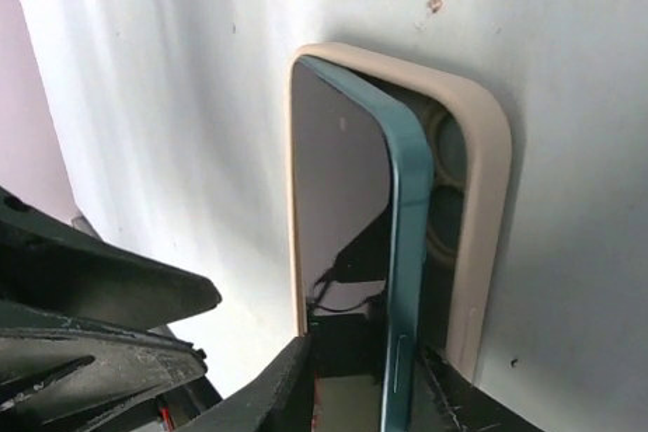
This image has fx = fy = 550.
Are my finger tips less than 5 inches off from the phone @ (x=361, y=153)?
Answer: Yes.
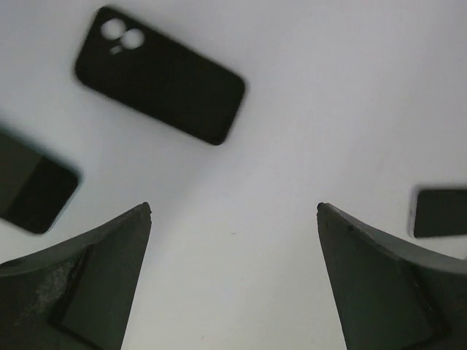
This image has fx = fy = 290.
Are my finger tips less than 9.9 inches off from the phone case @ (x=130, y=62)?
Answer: Yes.
